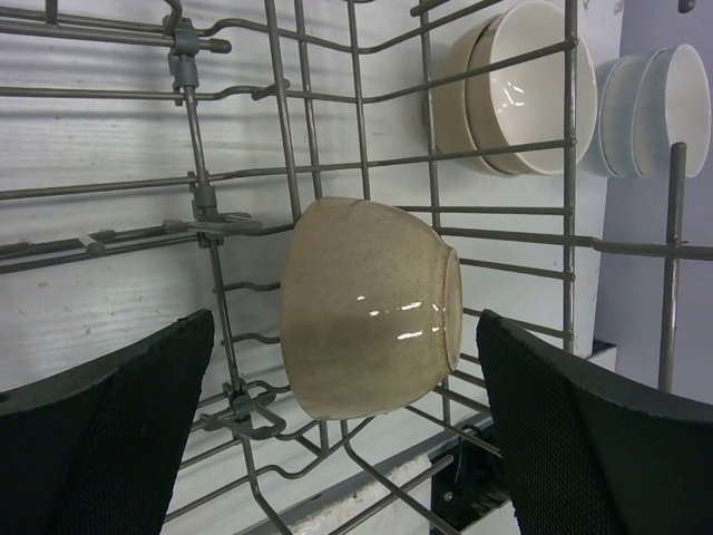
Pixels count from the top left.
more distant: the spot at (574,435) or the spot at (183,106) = spot at (183,106)
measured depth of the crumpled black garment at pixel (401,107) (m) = Not in this picture.
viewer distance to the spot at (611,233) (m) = 0.633
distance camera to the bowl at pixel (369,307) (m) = 0.180
